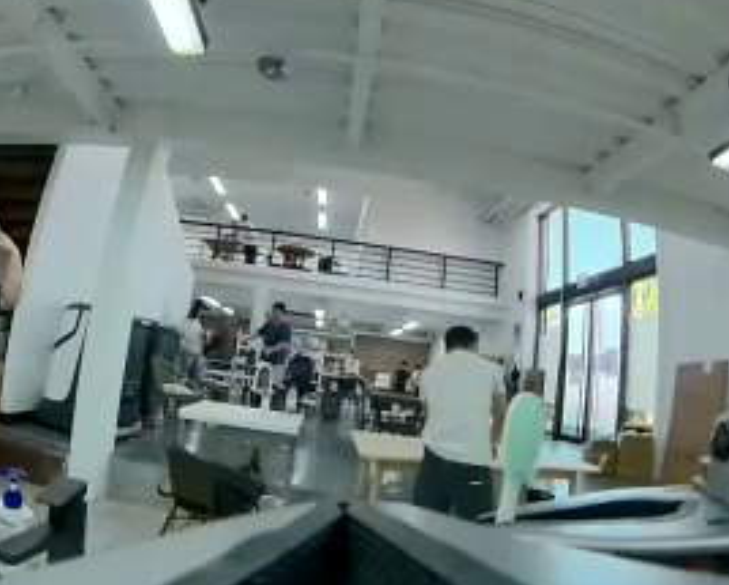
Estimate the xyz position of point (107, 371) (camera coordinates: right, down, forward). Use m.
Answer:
(-1.704, 0.517, 2.408)

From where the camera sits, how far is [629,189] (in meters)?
3.07

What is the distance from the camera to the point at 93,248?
10.568 feet

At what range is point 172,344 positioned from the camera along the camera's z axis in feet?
12.55

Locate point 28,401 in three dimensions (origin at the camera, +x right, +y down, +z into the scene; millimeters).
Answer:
(-2631, 840, 2586)

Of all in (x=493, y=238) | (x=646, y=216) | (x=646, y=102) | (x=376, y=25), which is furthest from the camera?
(x=493, y=238)

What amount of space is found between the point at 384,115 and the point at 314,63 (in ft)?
2.12

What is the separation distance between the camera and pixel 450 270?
4871 millimetres

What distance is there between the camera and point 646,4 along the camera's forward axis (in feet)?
4.93

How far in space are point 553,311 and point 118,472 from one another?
213.64 inches

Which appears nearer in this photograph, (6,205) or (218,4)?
(218,4)

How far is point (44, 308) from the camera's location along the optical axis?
2.75 metres

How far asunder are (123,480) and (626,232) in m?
6.28

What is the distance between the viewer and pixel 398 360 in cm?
471.0

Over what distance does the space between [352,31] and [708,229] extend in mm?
3477

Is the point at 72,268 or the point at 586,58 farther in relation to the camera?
the point at 72,268

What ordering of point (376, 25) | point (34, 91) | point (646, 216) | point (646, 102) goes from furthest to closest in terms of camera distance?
point (646, 216)
point (34, 91)
point (646, 102)
point (376, 25)

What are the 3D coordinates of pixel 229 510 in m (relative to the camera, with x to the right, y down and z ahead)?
(-0.625, 1.023, 1.720)

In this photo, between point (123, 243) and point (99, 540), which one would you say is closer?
point (99, 540)

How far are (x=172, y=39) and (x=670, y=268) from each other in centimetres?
520.6

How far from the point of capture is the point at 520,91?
2076 millimetres

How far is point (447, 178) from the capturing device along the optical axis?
2902 mm

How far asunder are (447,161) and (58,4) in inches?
105.84
